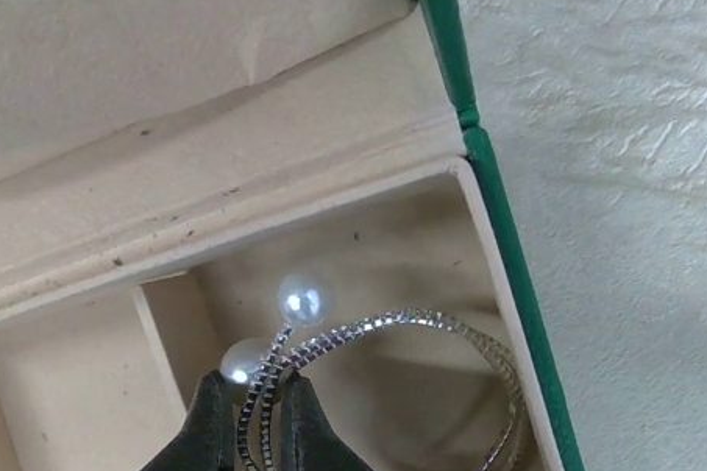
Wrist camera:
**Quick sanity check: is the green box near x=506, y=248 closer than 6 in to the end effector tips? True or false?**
true

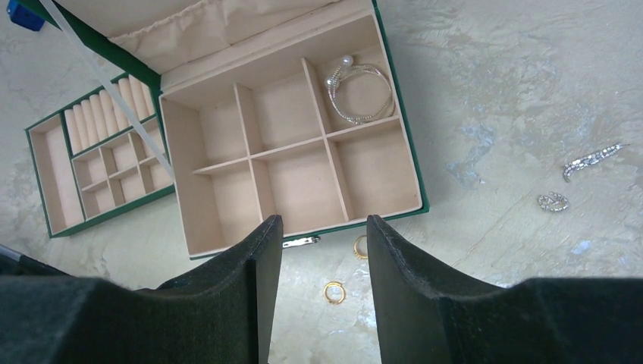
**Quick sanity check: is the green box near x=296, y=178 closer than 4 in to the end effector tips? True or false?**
false

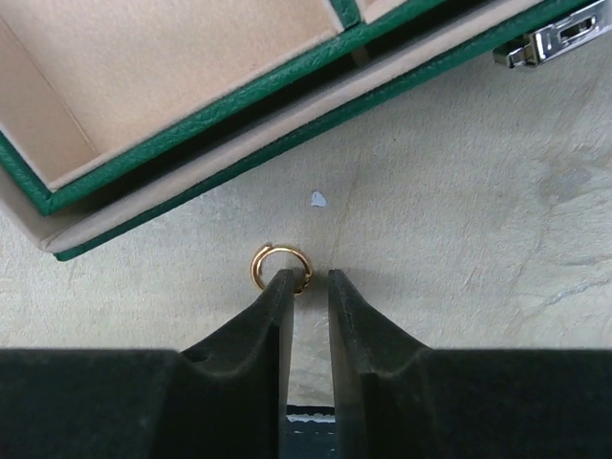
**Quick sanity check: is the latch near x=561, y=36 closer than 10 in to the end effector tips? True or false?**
true

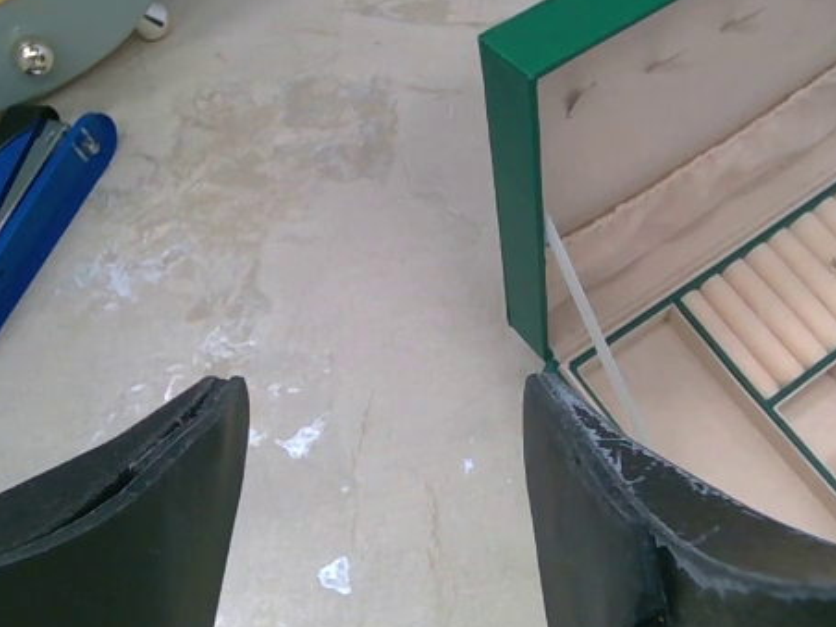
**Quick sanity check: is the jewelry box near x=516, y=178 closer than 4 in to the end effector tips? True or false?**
false

